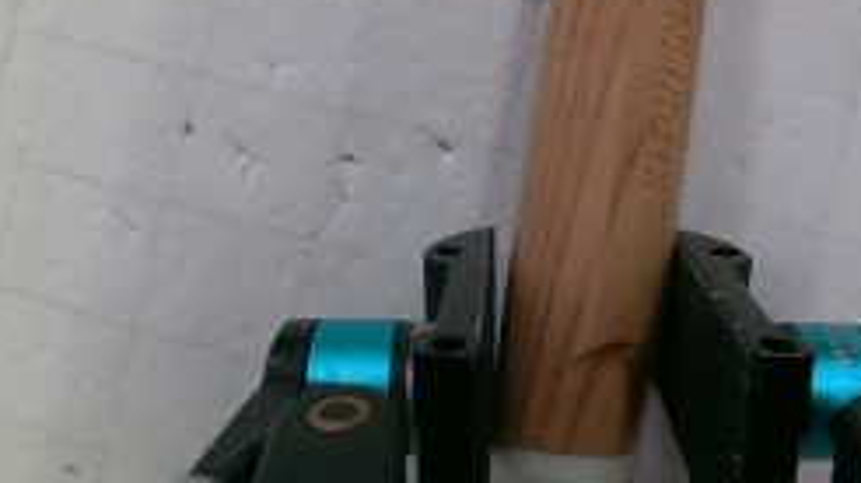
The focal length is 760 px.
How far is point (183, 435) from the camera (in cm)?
11.4
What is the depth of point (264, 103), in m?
0.11
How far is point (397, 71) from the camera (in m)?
0.11
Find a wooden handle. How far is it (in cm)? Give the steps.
Position in the image: (603, 180)
Endpoints: (535, 131), (683, 154)
Size in pixels = √((683 − 535)² + (154 − 131)²) = 150 px
Actual size ≈ 1.7 cm
Distance from the camera = focal length × actual size ÷ size in pixels = 760 × 1.7 ÷ 150 = 8.6 cm
